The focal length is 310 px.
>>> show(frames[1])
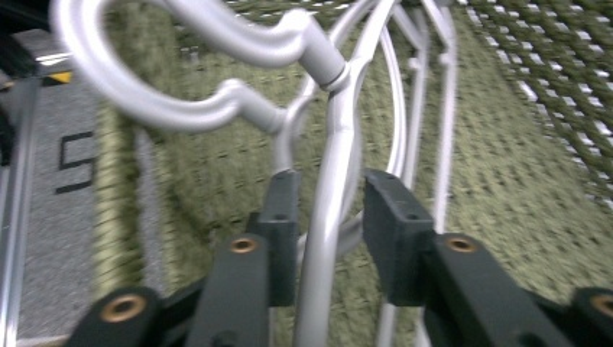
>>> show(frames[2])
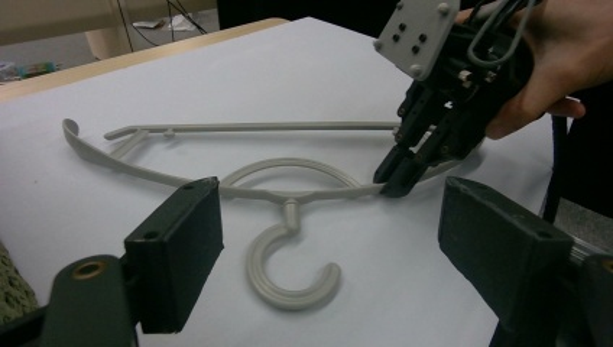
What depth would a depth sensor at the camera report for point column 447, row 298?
Close to 21.3cm.
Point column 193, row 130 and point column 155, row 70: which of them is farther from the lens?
Point column 155, row 70, it's more distant.
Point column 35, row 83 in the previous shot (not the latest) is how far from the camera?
Around 97.7cm.
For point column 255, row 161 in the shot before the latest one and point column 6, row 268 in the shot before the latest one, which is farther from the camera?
The farther one is point column 6, row 268 in the shot before the latest one.
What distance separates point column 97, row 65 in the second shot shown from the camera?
Point column 97, row 65 in the second shot shown sits about 46.8cm away.
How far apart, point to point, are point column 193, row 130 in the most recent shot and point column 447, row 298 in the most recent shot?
Around 27.6cm, point to point.
